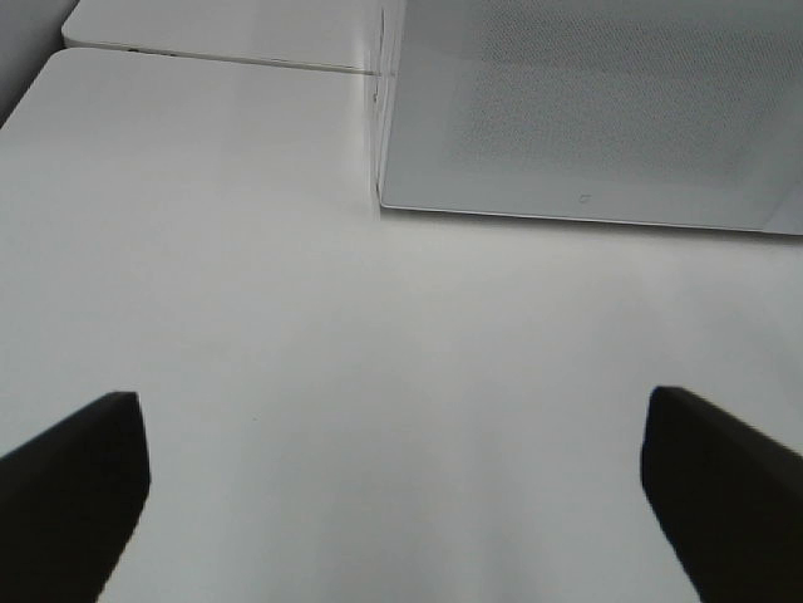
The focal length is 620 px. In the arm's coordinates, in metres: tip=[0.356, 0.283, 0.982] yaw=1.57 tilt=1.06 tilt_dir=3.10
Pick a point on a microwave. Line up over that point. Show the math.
Microwave: pixel (590, 112)
Going straight down, the gripper lands: below the picture
Error right in the picture ~ 0.155 m
Error up in the picture ~ 0.328 m
Picture right, in the arm's axes = (cos(yaw), sin(yaw)) = (cos(1.57), sin(1.57)) = (0.001, 1.000)
Picture up, in the arm's axes = (-sin(yaw), cos(yaw)) = (-1.000, 0.001)
Move = error right * picture right + error up * picture up = 0.155 * (0.001, 1.000) + 0.328 * (-1.000, 0.001) = (-0.328, 0.155) m
New position = tip + move = (0.356, 0.283) + (-0.328, 0.155) = (0.028, 0.438) m
Distance to move = sqrt((-0.328)**2 + 0.155**2) = 0.363 m
Lined up before moving (within 0.02 m)? 0.363 >= 0.02, so no
